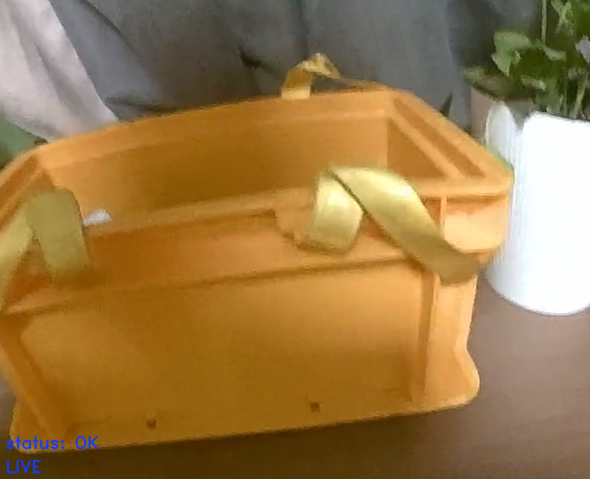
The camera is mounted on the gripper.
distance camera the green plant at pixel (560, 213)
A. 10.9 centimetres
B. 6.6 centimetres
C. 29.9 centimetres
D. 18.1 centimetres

C

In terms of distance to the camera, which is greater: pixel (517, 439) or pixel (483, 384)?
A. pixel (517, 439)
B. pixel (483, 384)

B

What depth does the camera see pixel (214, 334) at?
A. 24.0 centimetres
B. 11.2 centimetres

A

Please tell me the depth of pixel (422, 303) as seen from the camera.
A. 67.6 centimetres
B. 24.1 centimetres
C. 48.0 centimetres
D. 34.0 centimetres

B

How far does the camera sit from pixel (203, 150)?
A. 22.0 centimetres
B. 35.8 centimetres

B

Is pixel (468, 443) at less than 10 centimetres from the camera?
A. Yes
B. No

B

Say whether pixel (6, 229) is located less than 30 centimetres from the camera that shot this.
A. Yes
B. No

A

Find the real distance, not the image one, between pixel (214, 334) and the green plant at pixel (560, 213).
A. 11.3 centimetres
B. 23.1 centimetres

B

